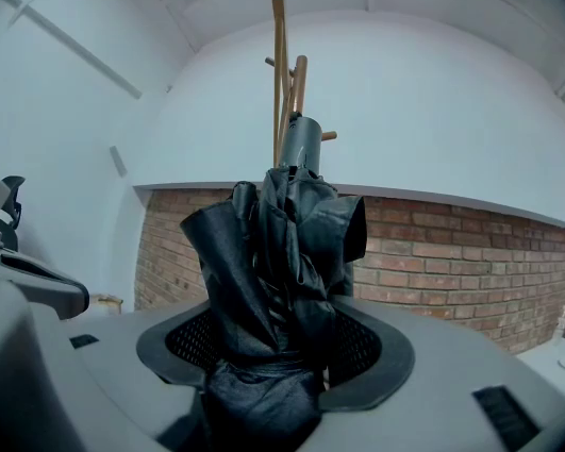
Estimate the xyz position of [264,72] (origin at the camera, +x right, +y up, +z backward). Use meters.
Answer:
(-0.097, 0.830, -0.656)

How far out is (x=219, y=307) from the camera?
0.079 m

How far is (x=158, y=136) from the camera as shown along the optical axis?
84.5 centimetres

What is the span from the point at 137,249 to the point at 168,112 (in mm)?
1036

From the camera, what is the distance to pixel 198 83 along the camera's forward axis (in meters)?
0.831

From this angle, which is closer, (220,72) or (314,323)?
(314,323)

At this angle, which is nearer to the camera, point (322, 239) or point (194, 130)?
point (322, 239)

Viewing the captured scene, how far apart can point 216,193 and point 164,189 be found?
49.1 centimetres

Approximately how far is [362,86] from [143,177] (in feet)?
4.310

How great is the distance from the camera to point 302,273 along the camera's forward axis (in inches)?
3.02

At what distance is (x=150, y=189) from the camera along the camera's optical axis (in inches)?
38.34

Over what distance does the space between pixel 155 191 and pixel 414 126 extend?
1.497m

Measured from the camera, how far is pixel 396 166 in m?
0.428

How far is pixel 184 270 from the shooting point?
773 millimetres

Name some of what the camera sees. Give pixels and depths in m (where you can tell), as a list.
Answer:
- brick wall (450, 251)
- coat stand (280, 60)
- umbrella (275, 251): 0.080 m

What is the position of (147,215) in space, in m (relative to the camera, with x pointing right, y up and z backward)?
(-0.970, 0.061, -0.955)

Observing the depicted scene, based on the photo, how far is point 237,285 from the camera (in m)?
0.071

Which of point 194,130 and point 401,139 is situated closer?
point 401,139
